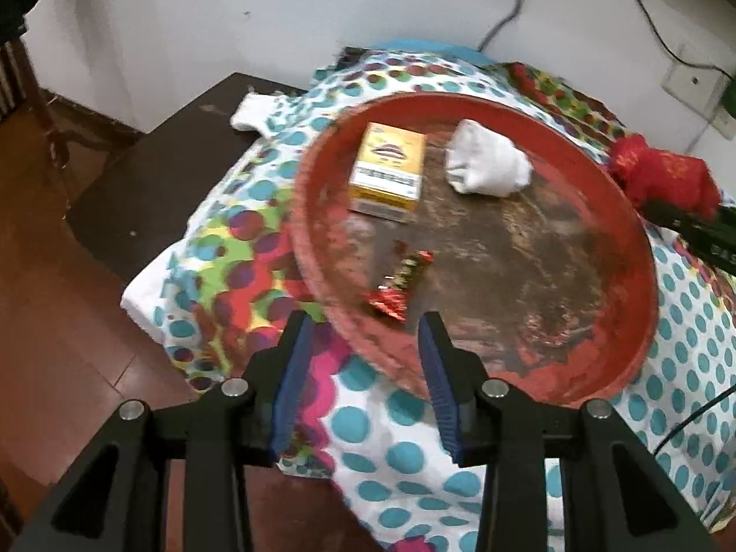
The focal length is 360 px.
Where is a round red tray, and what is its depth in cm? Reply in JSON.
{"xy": [624, 224], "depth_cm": 28.8}
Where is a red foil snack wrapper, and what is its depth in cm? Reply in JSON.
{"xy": [400, 286], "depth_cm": 22.5}
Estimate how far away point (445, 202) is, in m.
0.305
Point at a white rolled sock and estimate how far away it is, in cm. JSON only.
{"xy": [486, 166], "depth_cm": 28.8}
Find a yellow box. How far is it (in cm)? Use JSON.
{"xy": [386, 171], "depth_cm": 27.6}
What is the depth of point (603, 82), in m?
0.410
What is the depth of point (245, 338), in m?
0.211
